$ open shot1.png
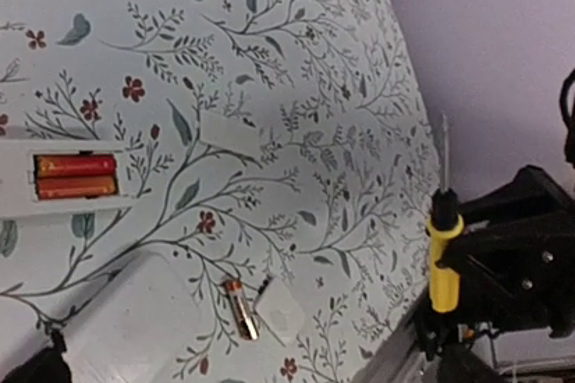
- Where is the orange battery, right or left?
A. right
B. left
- B. left
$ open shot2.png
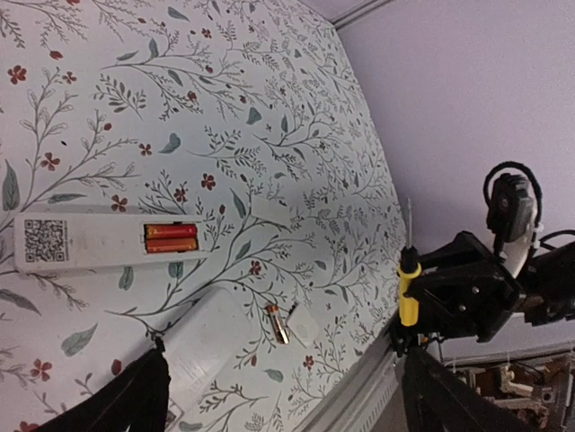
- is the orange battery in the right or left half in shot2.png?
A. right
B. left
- B. left
